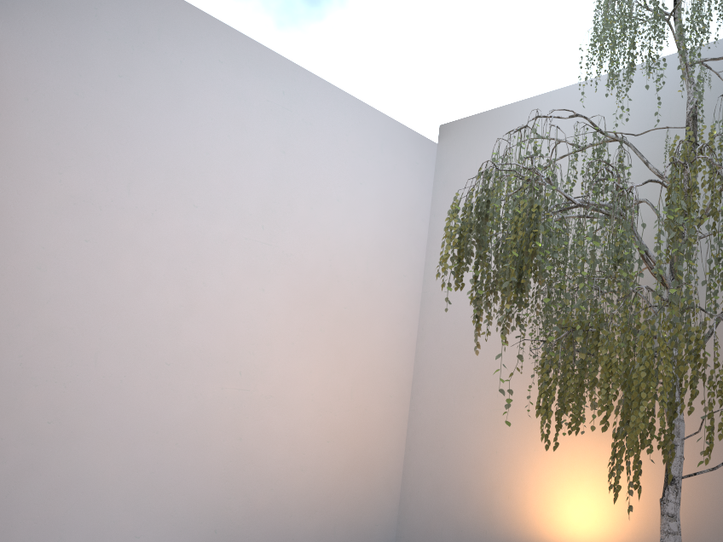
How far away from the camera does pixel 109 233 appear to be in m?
4.13

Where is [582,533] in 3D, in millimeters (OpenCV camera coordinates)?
(1248, 1519, 3908)

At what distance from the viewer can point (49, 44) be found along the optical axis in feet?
13.4

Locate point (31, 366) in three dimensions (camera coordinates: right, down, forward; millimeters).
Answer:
(-1431, 449, 3834)

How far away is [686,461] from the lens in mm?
3525

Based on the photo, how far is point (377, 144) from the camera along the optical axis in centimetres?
536

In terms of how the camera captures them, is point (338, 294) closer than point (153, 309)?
No

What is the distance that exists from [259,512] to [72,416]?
3.78 ft

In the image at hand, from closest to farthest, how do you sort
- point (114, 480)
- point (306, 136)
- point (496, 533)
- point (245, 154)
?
point (114, 480) < point (496, 533) < point (245, 154) < point (306, 136)

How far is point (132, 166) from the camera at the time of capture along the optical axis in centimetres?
425

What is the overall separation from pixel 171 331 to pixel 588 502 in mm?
2485

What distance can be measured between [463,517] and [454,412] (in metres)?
0.71

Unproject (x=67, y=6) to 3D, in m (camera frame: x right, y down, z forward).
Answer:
(-1.37, -1.26, 4.17)

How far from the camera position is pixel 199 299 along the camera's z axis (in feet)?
14.4

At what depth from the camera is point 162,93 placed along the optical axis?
441 centimetres

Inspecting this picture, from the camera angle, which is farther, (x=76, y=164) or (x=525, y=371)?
(x=525, y=371)

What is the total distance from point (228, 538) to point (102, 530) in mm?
659

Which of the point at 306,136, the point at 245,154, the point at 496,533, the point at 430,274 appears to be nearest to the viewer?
the point at 496,533

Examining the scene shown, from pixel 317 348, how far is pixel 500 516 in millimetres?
1593

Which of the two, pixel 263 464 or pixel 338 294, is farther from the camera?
pixel 338 294

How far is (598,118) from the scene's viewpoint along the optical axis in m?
4.62

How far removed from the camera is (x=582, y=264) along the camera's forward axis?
104 inches

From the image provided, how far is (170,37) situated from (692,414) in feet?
11.6
